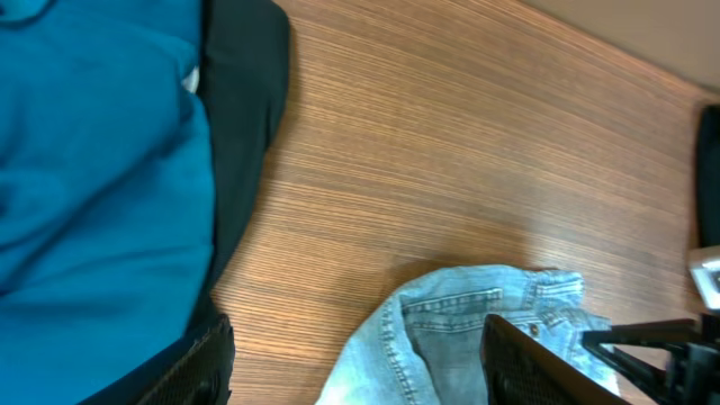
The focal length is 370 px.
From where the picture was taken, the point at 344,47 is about 32 cm away.
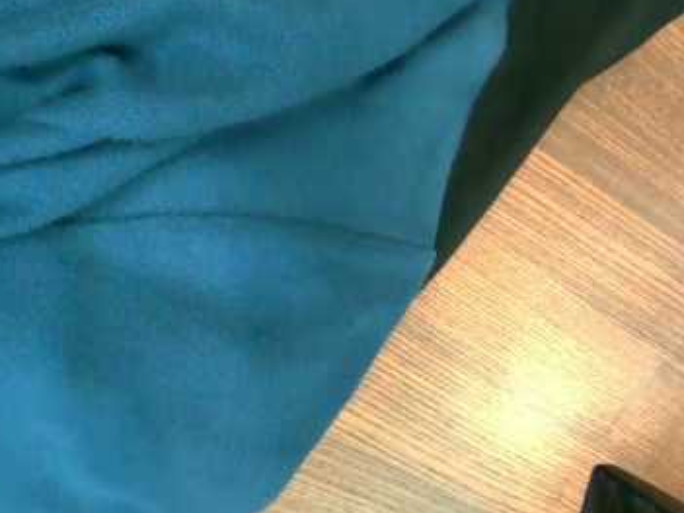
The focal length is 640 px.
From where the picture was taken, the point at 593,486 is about 10 cm away.
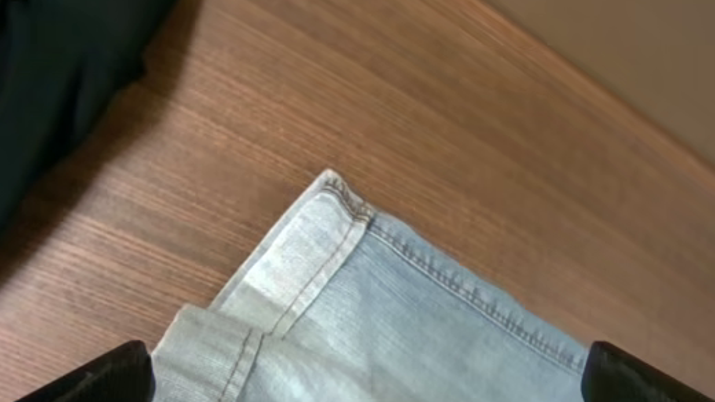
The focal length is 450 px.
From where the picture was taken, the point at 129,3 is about 20 cm away.
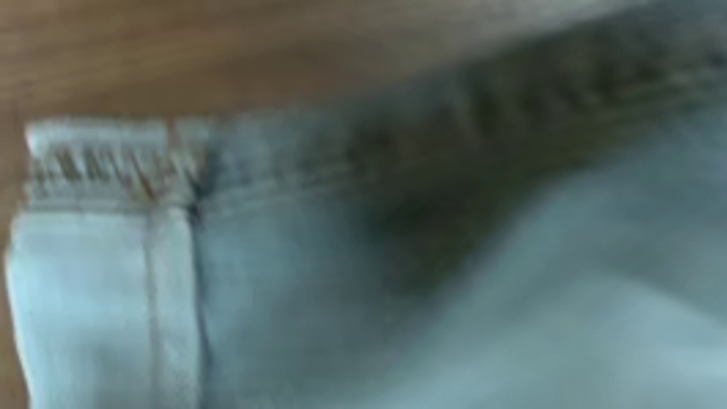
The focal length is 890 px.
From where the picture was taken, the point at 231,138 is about 16 cm away.
